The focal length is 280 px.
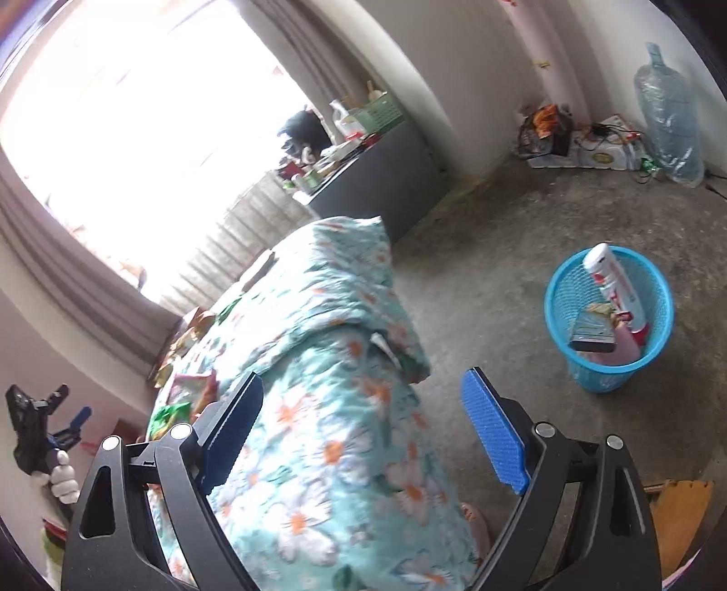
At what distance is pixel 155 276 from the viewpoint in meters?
2.084

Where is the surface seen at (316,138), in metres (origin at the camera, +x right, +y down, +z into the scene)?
(-0.239, -0.881, 1.330)

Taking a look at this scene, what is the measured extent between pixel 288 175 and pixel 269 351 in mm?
1074

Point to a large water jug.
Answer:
(668,113)

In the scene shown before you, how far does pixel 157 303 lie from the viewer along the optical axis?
1.241m

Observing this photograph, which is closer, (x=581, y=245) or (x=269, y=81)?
(x=581, y=245)

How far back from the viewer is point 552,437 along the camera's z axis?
0.060 metres

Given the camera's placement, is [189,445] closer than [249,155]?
Yes

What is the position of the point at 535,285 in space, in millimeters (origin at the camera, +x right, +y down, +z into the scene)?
(485, -40, 664)

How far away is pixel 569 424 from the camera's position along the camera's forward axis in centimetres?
41.7

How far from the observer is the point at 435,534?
16.5 cm

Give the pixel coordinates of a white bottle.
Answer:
(613, 286)

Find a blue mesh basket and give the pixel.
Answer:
(604, 377)

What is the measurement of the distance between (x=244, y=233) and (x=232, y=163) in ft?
2.045

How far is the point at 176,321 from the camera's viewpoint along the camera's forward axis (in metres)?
1.375

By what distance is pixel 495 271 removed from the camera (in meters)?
0.786

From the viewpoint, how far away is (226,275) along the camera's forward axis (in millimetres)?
2357

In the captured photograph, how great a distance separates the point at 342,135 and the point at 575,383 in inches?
52.56

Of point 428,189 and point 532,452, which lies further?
point 428,189

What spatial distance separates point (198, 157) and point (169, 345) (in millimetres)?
1639
